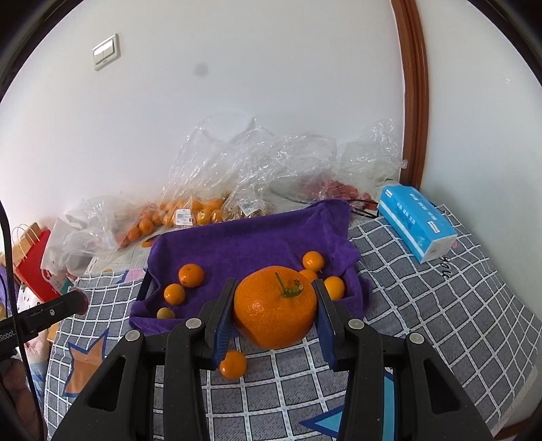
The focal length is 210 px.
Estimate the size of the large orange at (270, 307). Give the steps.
Actual span ≈ 3.9 cm
Endpoints: (233, 307), (316, 307)
Apparent span = 316 − 233 = 83 px
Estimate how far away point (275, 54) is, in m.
0.349
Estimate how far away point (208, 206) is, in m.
0.448
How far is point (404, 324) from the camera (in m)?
0.208
